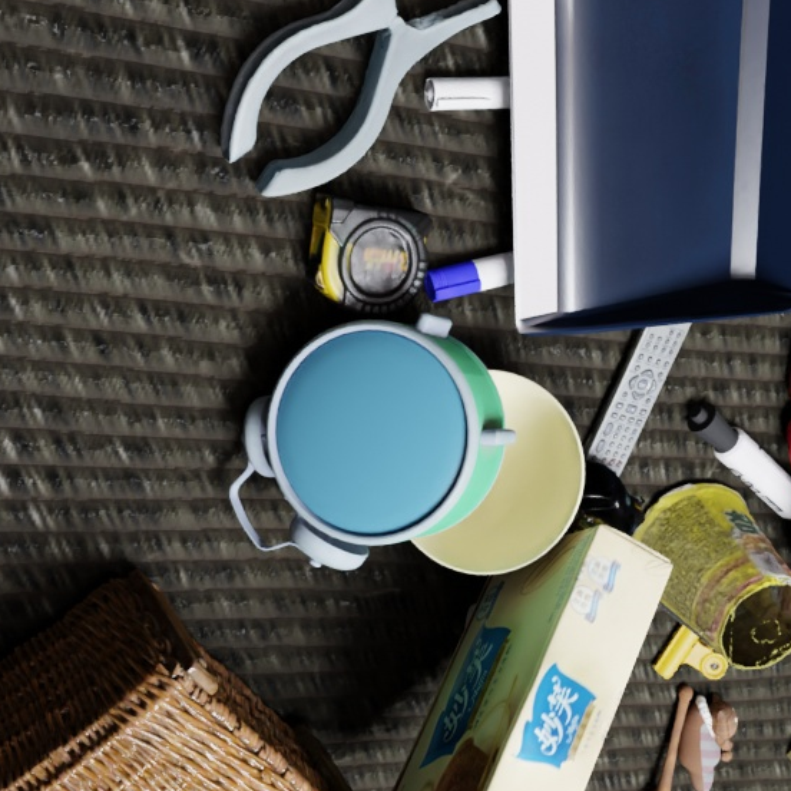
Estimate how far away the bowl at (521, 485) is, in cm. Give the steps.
Edge pixels: (543, 387), (459, 572)
True size ≈ 12.2 cm
Size in pixels = √((543 − 459)² + (572 − 387)²) = 203 px
Focal length ≈ 1310 px
Depth = focal length × true size ÷ size in pixels = 1310 × 12.2 ÷ 203 = 78.7 cm
